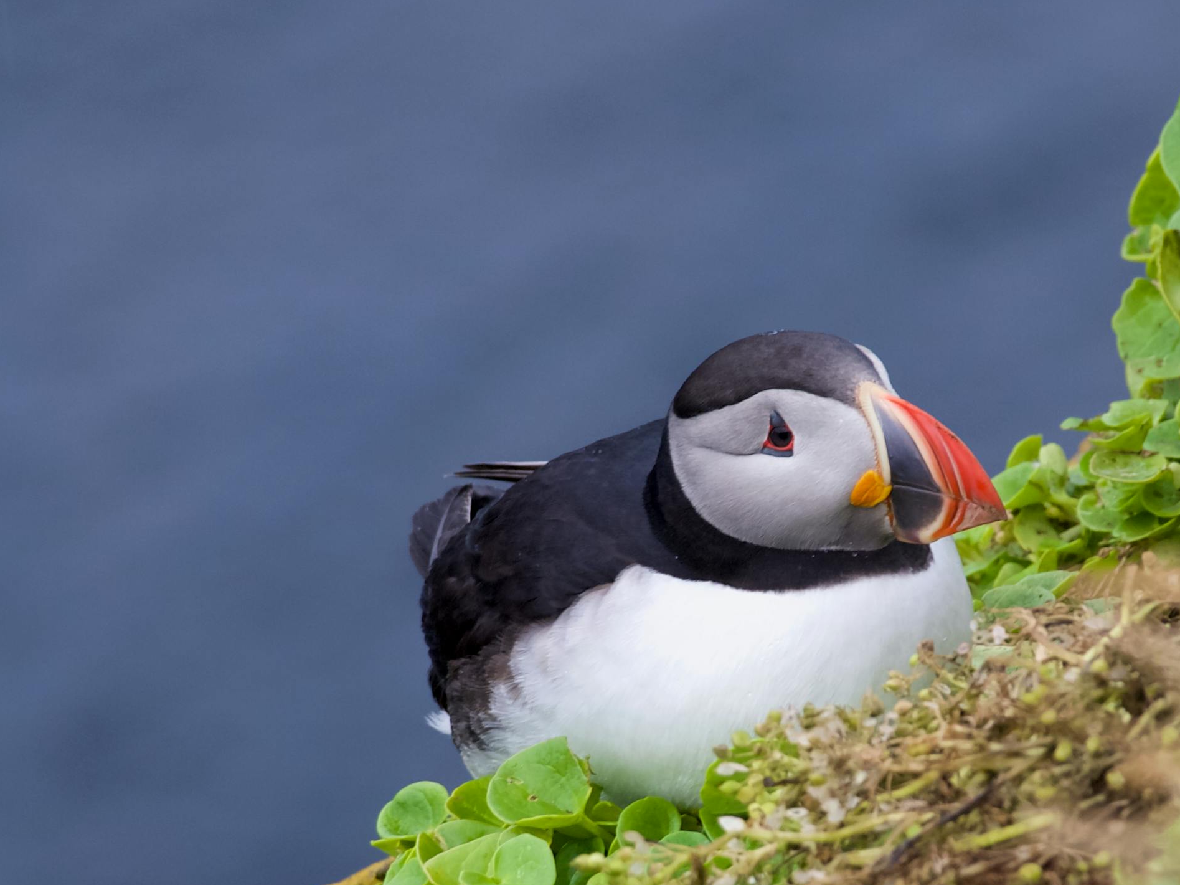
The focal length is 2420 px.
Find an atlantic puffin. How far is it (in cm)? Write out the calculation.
Position in the image: (700, 565)
Endpoints: (432, 679), (968, 452)
Size in the image = √((968 - 432)² + (679 - 452)²) = 582 px
True size ≈ 15.5 cm
Depth = focal length · true size / size in the image = 2420 · 15.5 / 582 = 64.5 cm
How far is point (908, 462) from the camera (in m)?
0.619
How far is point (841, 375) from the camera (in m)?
0.628
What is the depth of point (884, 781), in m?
0.503
